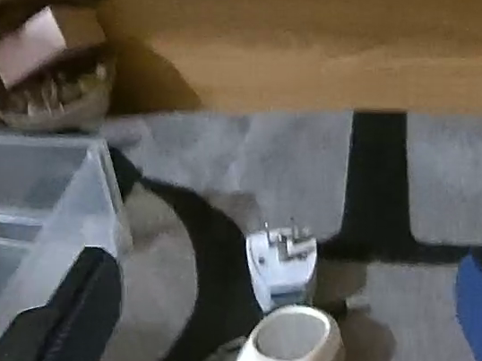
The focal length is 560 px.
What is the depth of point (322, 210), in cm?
34.3
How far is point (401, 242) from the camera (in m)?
0.316
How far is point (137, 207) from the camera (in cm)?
35.5
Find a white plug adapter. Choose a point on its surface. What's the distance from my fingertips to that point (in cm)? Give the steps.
Where the fingertips would meet: pixel (290, 274), depth ≈ 12.9 cm
White plug adapter: pixel (283, 270), depth ≈ 27.3 cm
Forward = object depth − fingertip depth = 27.3 − 12.9 = 14.4 cm
Right of the fingertips ≈ -0.2 cm
Down from the fingertips ≈ 3.8 cm
Distance = √(forward² + right² + down²) = √(14.4² + (-0.2)² + 3.8²) = 14.9 cm
